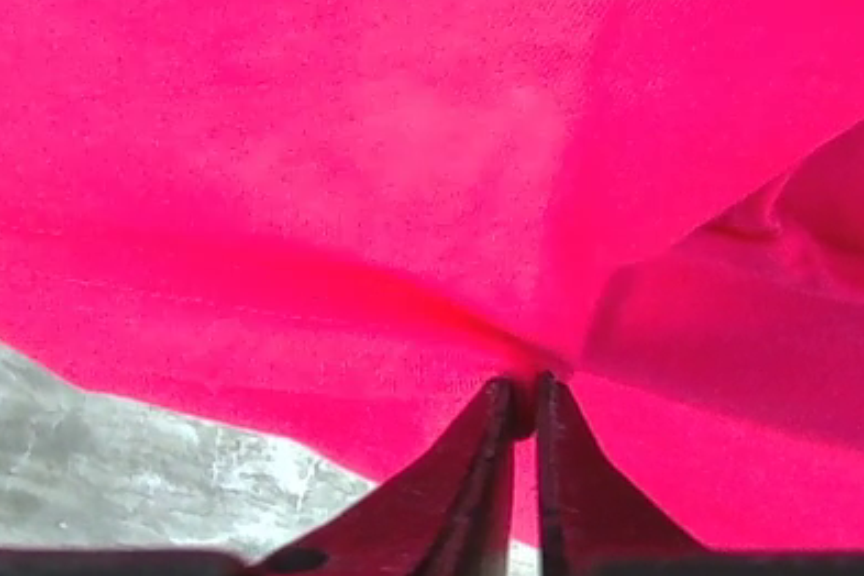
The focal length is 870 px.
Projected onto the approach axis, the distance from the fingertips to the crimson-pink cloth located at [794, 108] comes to 15 millimeters.
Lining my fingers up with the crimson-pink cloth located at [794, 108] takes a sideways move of 38 millimeters right.
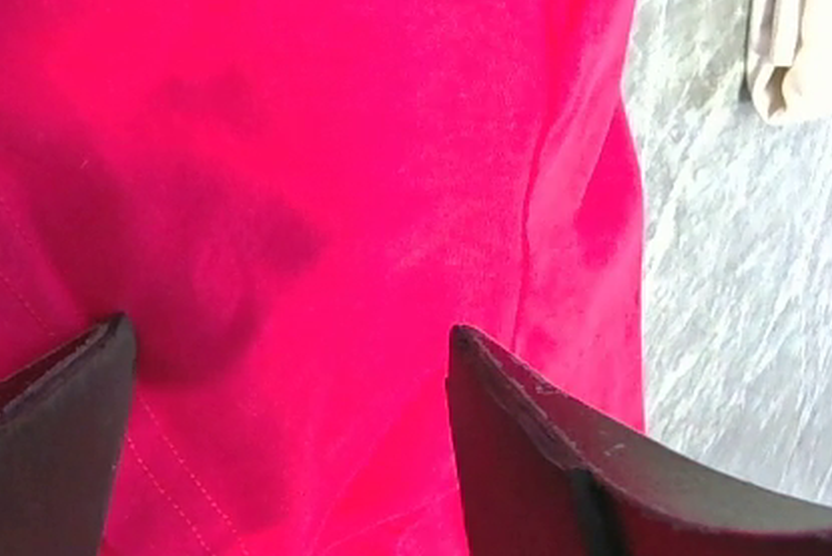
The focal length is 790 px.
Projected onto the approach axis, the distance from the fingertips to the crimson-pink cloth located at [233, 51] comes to 32 millimeters.
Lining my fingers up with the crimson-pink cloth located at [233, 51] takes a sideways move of 9 millimeters left.
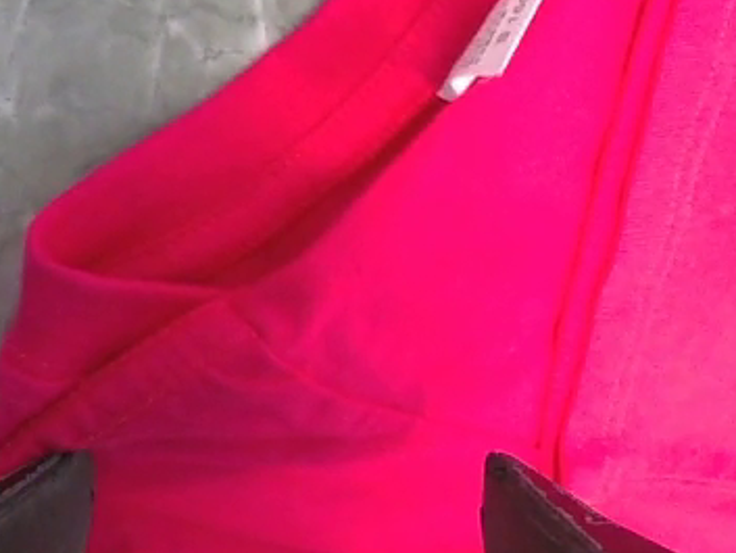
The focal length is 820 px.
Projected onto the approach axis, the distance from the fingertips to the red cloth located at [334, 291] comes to 32 millimeters.
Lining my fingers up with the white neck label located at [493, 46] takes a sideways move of 35 millimeters right.
